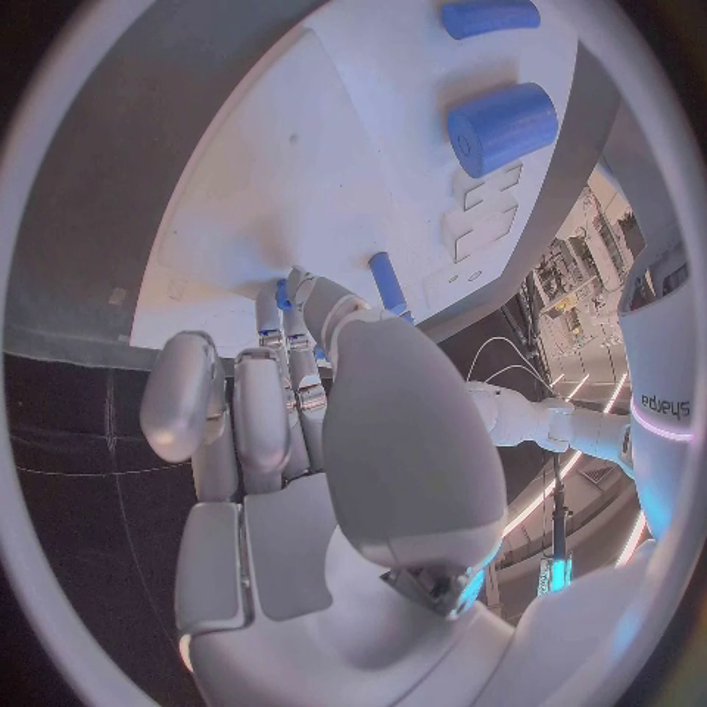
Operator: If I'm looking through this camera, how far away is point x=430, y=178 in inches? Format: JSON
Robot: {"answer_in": 4.2}
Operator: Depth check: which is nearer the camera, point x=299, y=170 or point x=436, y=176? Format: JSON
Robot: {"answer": "point x=299, y=170"}
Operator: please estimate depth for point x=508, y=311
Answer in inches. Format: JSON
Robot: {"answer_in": 25.2}
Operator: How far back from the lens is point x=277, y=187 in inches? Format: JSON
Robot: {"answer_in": 3.4}
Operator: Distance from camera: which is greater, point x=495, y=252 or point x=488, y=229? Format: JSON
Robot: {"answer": "point x=495, y=252"}
